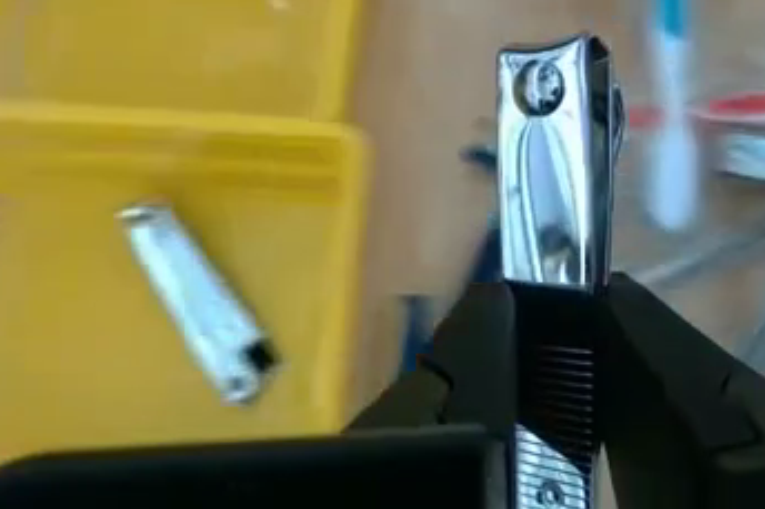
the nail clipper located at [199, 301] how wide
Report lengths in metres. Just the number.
0.022
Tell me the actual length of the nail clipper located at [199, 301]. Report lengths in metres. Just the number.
0.077
